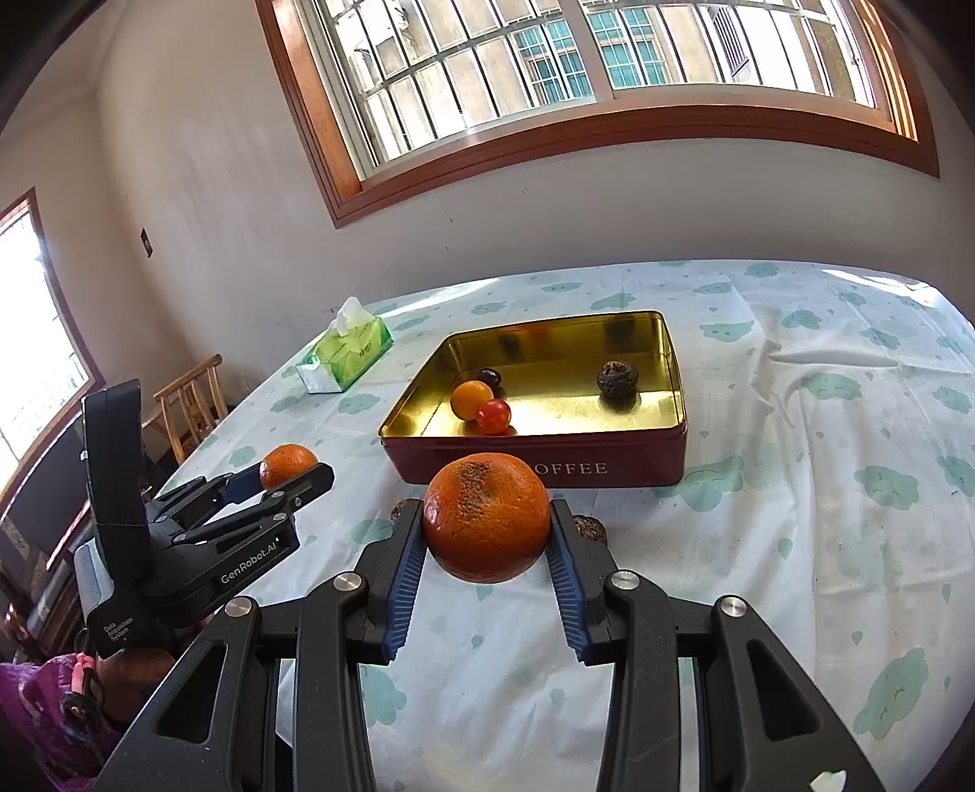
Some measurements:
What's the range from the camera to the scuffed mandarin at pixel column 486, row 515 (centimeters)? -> Roughly 10.0 centimeters
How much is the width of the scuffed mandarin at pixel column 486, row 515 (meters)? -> Roughly 0.037 meters
